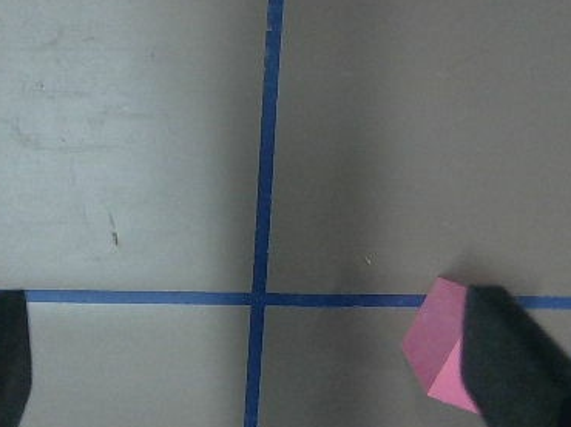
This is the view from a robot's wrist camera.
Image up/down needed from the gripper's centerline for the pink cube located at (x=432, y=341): Down.
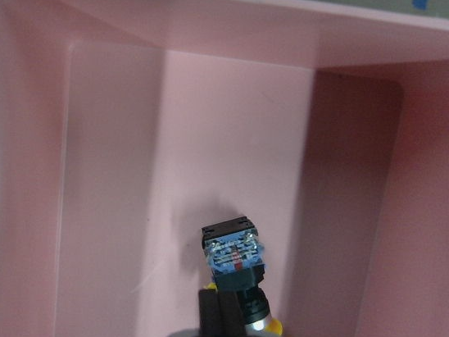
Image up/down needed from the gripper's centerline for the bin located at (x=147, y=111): Up.
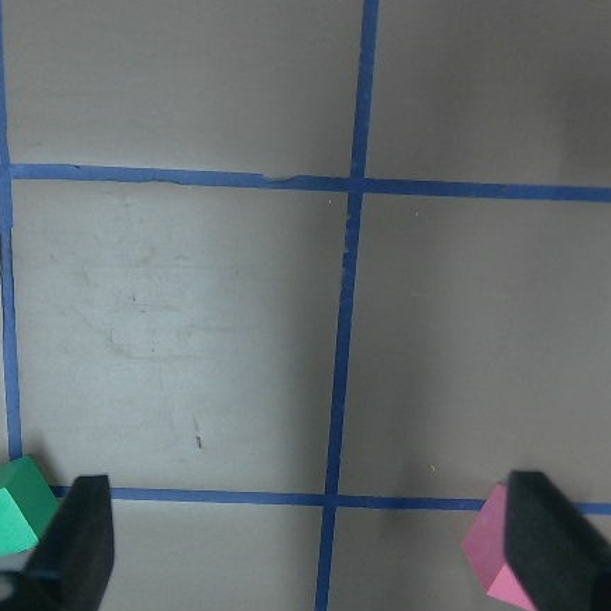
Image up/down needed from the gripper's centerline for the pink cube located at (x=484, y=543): Down.
